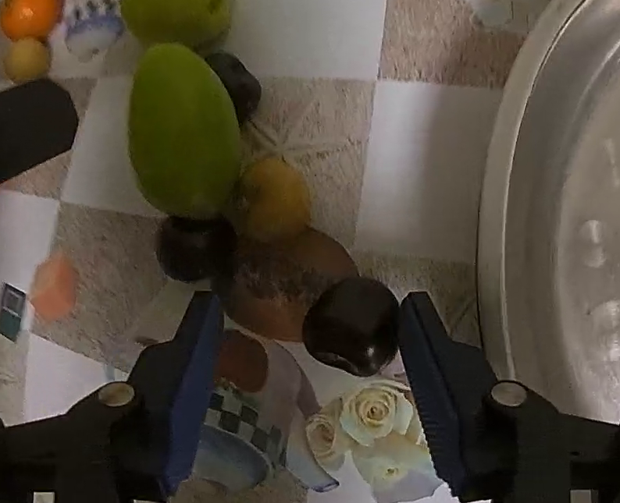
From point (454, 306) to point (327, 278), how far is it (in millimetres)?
43

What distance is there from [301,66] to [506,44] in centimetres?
7.8

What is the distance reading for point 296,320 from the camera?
0.16m

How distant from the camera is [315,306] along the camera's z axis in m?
0.14

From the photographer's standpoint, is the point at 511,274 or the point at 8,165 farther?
the point at 511,274

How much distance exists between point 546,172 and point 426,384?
0.08 metres

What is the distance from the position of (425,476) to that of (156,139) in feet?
0.44

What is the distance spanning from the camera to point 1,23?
197 millimetres

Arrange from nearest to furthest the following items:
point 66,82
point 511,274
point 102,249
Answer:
point 511,274 < point 102,249 < point 66,82

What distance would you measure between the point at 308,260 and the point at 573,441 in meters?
0.11

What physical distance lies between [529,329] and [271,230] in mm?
83

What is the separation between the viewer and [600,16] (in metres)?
0.12

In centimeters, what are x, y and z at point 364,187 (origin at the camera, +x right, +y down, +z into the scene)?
(1.8, -2.2, 16.1)

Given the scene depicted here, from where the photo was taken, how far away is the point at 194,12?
0.16m

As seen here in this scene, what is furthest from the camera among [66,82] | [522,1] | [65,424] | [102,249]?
[66,82]

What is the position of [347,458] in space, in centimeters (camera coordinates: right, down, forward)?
(1.2, 6.9, 14.9)

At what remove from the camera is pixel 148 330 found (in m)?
0.17

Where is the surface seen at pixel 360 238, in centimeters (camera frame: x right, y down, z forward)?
(1.7, -0.4, 15.9)

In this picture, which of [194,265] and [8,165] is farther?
[194,265]

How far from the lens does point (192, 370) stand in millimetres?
92

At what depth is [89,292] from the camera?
0.18 metres

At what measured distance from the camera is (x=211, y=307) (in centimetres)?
11.0
